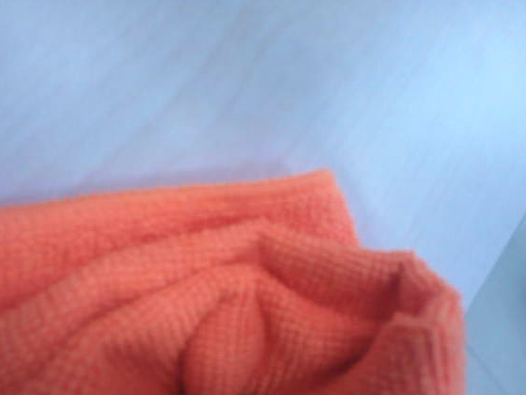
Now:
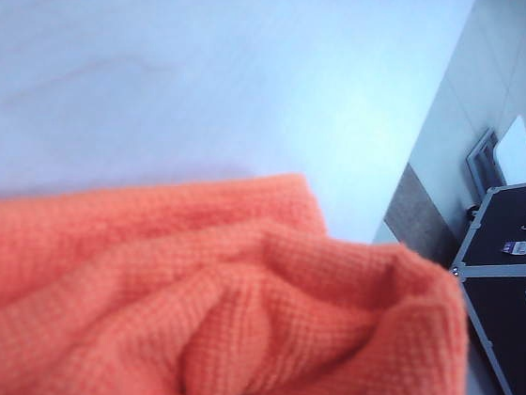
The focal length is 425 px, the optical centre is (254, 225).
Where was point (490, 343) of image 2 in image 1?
out of view
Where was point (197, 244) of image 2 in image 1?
moved
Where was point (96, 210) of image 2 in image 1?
moved
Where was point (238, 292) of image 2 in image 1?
moved
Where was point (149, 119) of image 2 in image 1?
out of view
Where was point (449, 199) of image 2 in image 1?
out of view
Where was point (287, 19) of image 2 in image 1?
out of view
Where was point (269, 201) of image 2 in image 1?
moved
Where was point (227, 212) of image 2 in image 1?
moved
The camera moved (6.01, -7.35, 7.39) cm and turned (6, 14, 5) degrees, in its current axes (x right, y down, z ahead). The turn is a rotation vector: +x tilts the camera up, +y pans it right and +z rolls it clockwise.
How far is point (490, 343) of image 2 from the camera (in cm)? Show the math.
In image 1: out of view, so can't triangulate
Estimated depth ≈ 178.2 cm
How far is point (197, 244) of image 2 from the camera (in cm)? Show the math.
In image 1: it moved, so can't triangulate
Estimated depth ≈ 8.9 cm
